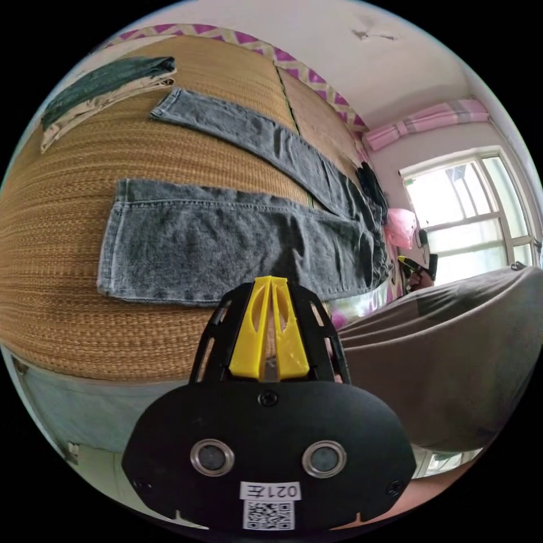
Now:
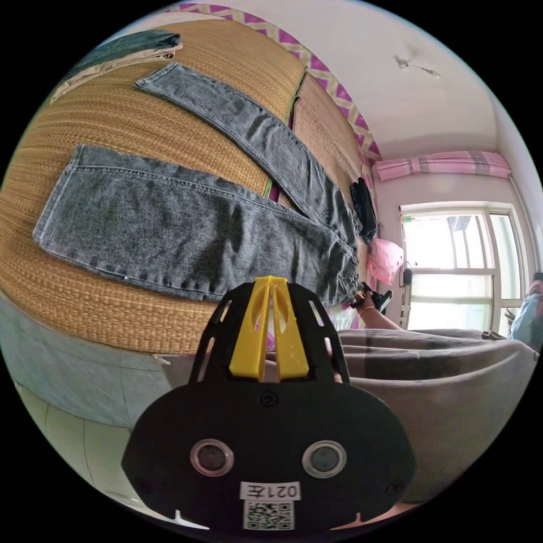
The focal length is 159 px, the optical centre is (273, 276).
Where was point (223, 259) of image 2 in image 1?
[296, 265]
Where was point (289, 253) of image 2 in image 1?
[332, 250]
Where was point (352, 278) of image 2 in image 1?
[382, 261]
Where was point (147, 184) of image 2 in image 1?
[216, 212]
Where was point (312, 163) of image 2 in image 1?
[325, 163]
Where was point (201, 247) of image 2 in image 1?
[276, 259]
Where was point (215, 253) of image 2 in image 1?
[288, 261]
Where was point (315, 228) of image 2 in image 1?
[346, 224]
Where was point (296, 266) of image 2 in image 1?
[339, 261]
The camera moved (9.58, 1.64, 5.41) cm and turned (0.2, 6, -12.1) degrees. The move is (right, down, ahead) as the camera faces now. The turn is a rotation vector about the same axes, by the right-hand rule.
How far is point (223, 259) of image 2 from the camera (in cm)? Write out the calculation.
Match in image 1: (296, 265)
Lens distortion: small
With the camera's turn undone = (296, 265) rotated by (-0.2, -6, 12.1) degrees = (281, 269)
Disparity in x = 281 - 223 = 58 px
Pixels from centre = 281 - 273 = 8 px
Depth = (focal length * move right - pixels from centre * move ahead) / disparity = (159 * 9.58 - 8 * 5.41) / 58 = (1523.22 - 43.28) / 58 = 1479.94 / 58 = 25.5 cm
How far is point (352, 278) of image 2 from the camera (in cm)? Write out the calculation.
Match in image 1: (382, 261)
Lens distortion: too large to triangulate
Depth: about 64.9 cm
